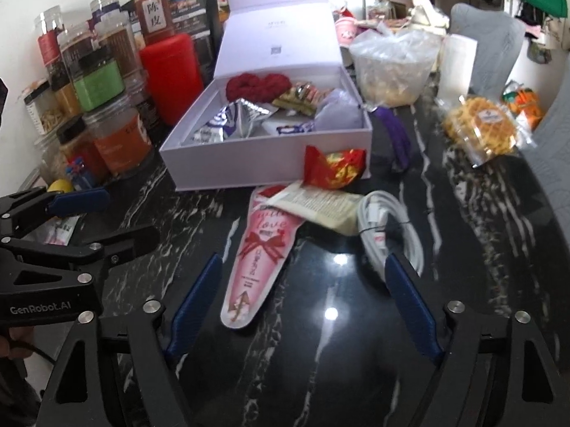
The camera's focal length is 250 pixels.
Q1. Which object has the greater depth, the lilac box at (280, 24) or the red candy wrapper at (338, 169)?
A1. The lilac box is more distant.

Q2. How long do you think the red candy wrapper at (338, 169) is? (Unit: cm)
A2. 5.4 centimeters, roughly.

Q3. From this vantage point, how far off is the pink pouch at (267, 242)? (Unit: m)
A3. It's about 0.203 meters away.

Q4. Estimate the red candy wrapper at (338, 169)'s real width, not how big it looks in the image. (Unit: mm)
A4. My estimate is 33 millimeters.

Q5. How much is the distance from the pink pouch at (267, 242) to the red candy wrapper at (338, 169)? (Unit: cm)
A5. Looks like 8.7 centimeters.

